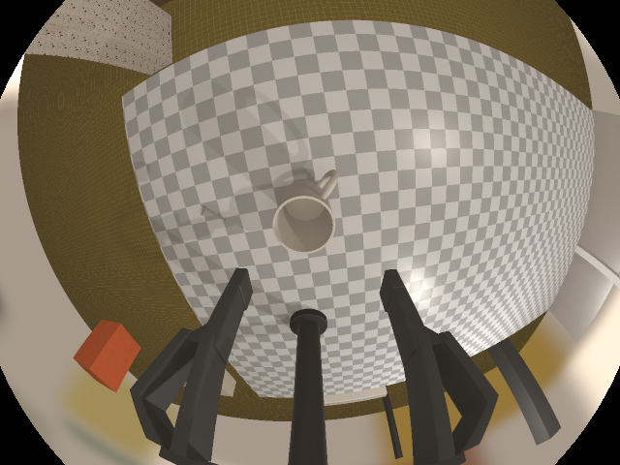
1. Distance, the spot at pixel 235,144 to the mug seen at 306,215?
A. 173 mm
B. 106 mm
A.
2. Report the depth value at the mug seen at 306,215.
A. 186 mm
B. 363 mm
B.
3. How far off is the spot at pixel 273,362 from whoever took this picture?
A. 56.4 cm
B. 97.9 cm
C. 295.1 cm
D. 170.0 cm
A.
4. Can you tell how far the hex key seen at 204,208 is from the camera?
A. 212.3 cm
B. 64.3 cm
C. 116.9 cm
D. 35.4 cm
D.
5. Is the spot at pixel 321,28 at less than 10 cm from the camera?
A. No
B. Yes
A.
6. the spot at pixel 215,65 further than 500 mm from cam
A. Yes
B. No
B.
